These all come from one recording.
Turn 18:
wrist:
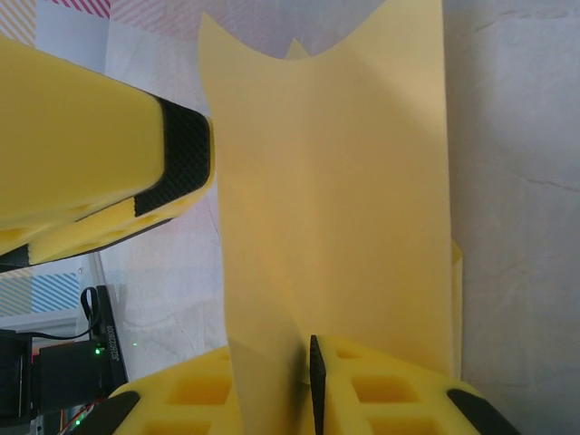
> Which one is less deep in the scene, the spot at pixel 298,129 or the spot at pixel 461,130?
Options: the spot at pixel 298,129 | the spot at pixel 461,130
the spot at pixel 461,130
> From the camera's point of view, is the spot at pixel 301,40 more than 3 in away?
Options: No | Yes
Yes
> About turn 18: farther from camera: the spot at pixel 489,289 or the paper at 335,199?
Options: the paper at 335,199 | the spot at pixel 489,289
the paper at 335,199
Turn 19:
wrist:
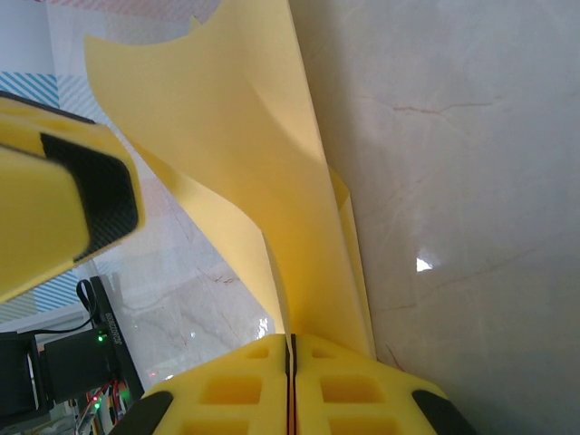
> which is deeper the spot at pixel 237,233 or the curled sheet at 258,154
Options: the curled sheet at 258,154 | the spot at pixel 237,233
the spot at pixel 237,233
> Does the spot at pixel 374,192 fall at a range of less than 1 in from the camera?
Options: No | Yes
No
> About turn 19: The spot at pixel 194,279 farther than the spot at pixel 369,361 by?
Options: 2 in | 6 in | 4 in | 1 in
4 in
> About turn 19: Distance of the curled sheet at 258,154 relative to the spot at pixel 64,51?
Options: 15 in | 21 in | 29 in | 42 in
15 in
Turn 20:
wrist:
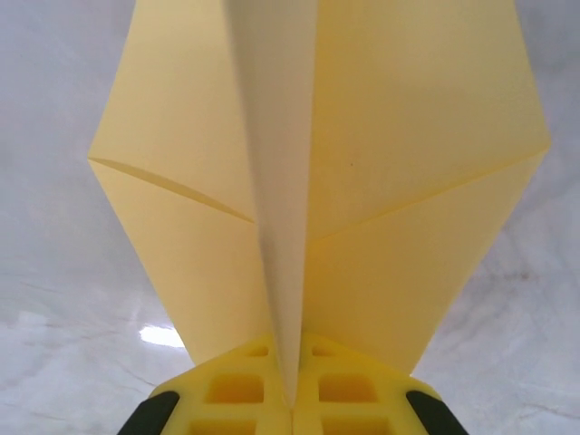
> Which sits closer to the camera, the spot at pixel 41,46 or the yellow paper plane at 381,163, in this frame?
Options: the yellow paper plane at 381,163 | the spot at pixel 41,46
the yellow paper plane at 381,163
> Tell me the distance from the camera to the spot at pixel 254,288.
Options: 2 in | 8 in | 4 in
4 in
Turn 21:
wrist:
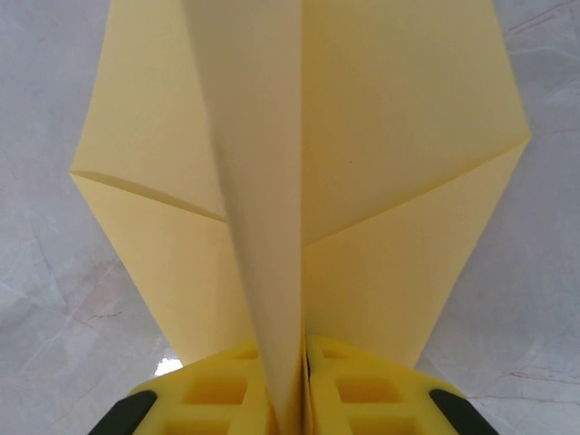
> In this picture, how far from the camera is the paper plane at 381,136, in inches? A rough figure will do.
3 in
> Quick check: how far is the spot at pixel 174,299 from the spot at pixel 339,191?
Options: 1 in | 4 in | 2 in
2 in
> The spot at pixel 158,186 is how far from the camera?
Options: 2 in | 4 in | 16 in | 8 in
4 in
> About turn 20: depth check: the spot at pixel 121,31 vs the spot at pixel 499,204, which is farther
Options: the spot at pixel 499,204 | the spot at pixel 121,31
the spot at pixel 121,31
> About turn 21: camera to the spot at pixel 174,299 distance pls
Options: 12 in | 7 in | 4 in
4 in
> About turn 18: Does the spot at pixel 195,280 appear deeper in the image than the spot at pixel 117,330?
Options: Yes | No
No
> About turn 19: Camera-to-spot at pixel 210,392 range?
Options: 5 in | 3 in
3 in
